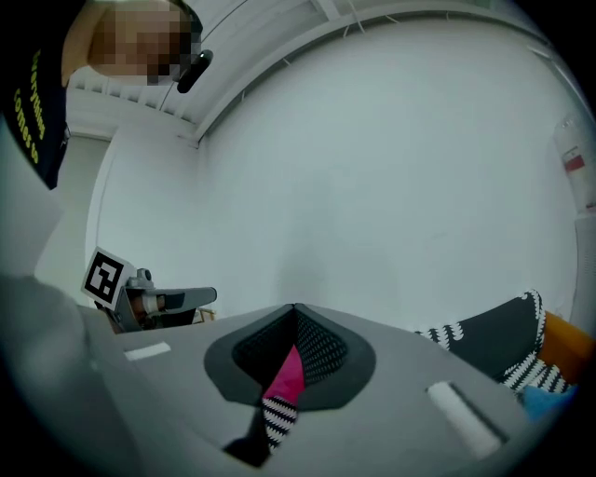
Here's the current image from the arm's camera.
Query: From the camera's point of view, is the surface at 304,215 or the surface at 360,244 farther away?
Result: The surface at 304,215.
Query: 1.6 metres — is the surface at 279,198 closer than that to the camera?
Result: Yes.
Query: farther from camera: the surface at 354,287 or the surface at 264,300?
Result: The surface at 264,300.
